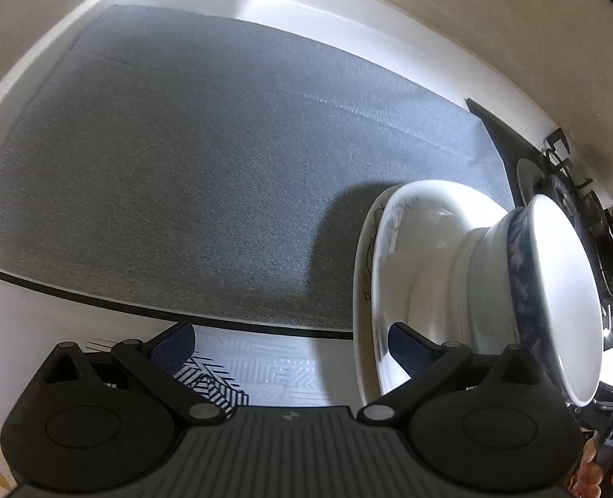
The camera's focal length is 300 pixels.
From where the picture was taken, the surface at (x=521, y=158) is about 0.371 metres away.
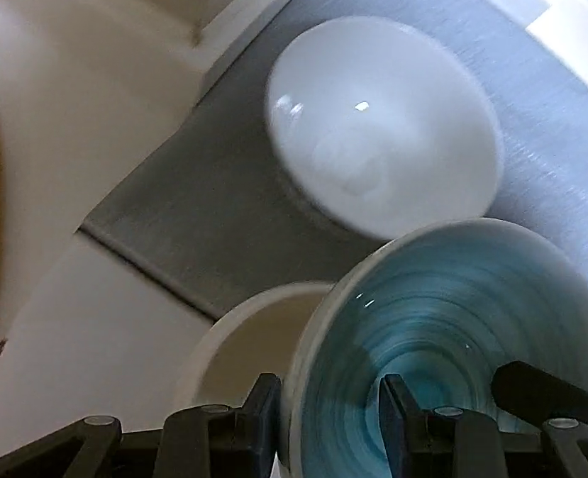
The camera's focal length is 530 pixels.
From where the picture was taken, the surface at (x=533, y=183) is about 0.317 metres away.
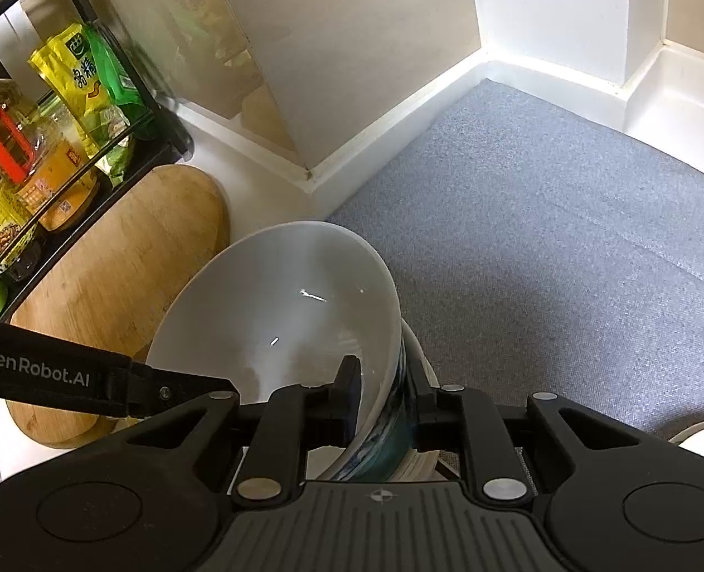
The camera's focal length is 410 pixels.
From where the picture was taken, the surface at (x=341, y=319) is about 0.173 metres away.
